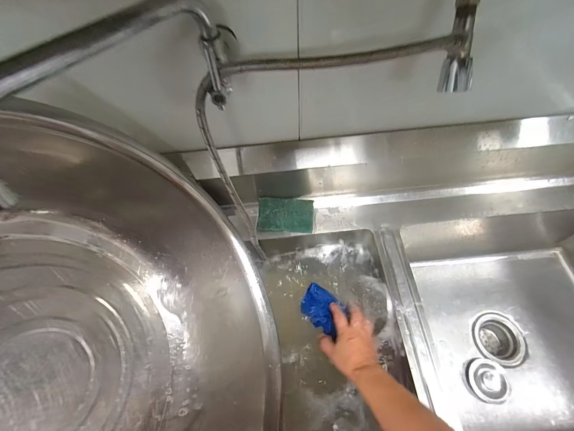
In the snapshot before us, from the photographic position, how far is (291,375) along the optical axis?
524 mm

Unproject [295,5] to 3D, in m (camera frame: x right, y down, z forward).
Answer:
(0.010, -0.252, 0.343)

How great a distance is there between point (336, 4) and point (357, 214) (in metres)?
0.36

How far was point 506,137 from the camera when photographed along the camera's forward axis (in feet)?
3.55

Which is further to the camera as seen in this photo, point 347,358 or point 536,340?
point 536,340

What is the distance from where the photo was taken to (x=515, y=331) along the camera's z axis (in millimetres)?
677

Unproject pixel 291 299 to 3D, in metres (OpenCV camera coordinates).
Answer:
(0.009, 0.184, 0.623)

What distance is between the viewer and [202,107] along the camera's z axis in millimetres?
336

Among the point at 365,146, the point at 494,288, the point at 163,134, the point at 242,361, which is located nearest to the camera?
the point at 163,134

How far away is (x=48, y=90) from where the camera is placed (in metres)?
0.35

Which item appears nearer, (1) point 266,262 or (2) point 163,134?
(2) point 163,134

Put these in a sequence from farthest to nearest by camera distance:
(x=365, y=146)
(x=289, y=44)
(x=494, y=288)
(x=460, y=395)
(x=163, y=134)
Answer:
(x=365, y=146) → (x=494, y=288) → (x=460, y=395) → (x=163, y=134) → (x=289, y=44)

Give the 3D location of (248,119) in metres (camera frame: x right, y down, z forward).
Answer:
(-0.065, -0.161, 0.478)

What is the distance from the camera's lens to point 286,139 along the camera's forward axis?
520 millimetres

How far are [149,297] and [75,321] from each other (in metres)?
0.12

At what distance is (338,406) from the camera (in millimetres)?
495

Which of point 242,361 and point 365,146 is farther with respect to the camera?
point 365,146

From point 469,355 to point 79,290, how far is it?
80.8 centimetres

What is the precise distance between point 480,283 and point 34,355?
910 mm

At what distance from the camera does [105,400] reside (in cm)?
42.2

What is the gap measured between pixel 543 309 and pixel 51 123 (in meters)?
1.08

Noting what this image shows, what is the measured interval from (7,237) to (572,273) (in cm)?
116.6

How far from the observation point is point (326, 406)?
499 mm
